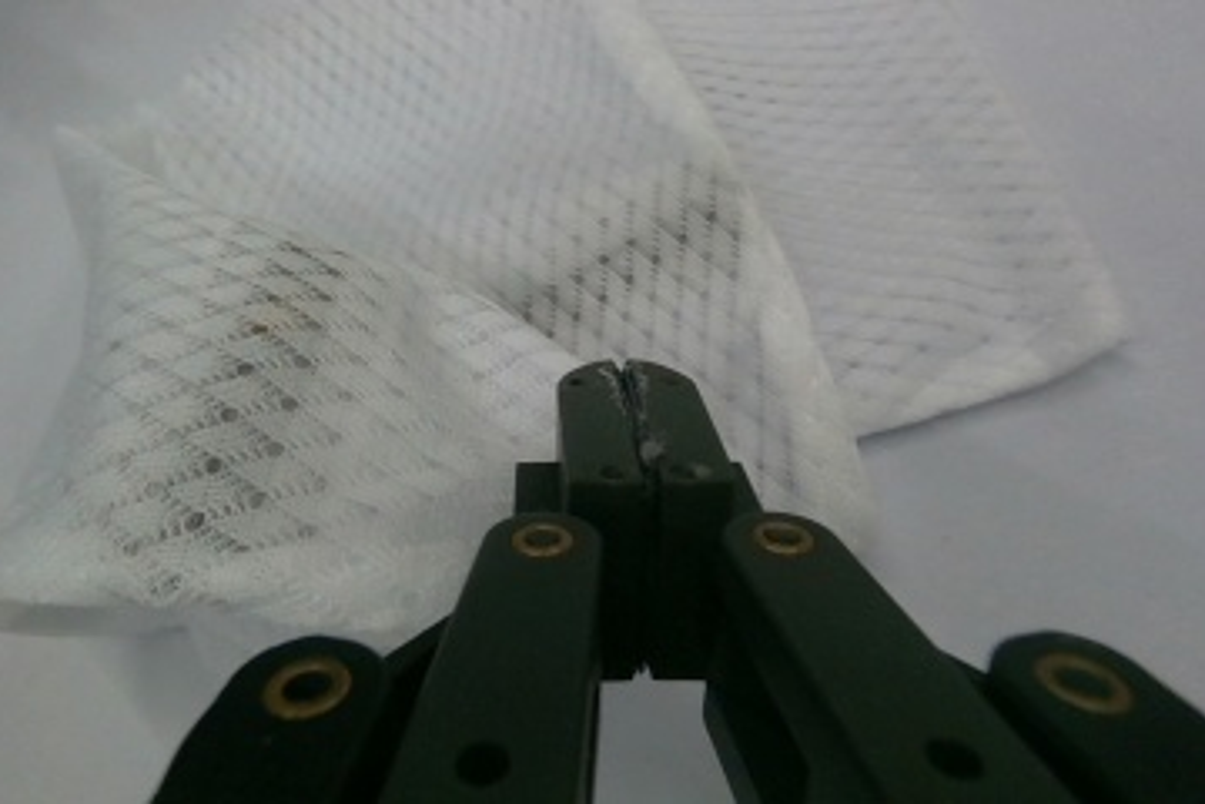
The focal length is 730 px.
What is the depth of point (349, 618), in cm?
10.9
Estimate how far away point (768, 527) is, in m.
0.075
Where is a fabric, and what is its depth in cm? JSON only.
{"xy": [446, 195], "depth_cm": 18.4}
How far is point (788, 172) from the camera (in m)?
0.170
